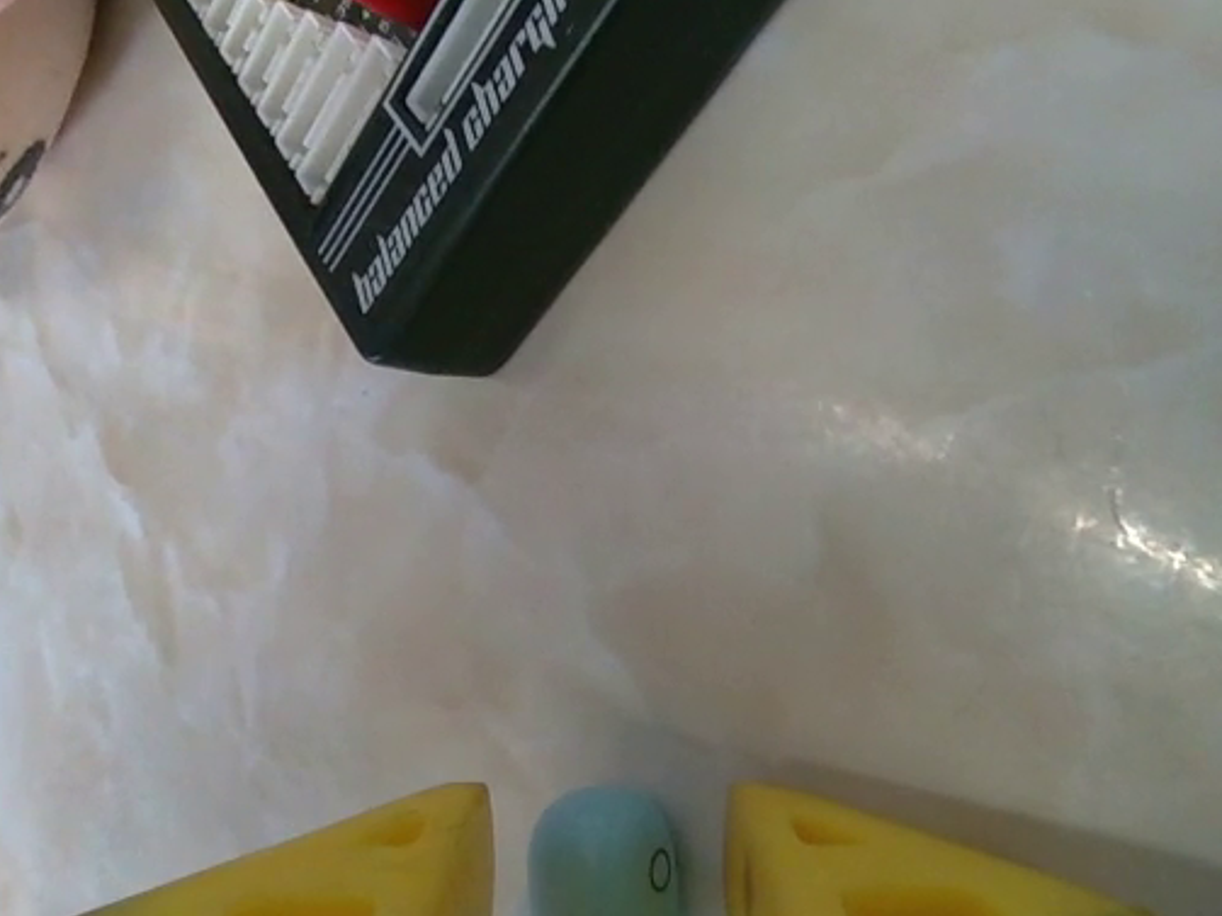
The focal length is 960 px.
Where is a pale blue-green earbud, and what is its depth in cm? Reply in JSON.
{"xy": [608, 907], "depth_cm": 9.2}
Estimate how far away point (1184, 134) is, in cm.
7.4
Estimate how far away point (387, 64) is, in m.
0.107
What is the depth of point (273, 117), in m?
0.121
